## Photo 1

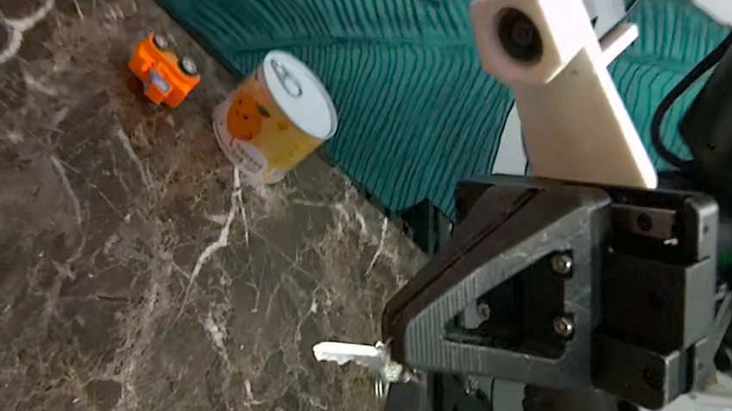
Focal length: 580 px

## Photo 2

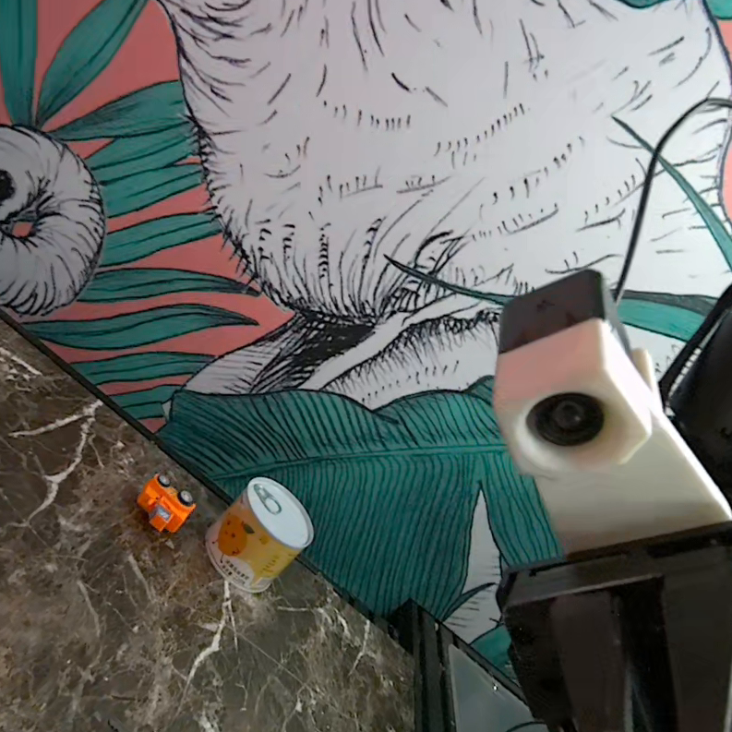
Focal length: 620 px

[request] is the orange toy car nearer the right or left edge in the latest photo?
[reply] left
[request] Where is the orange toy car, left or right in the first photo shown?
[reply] left
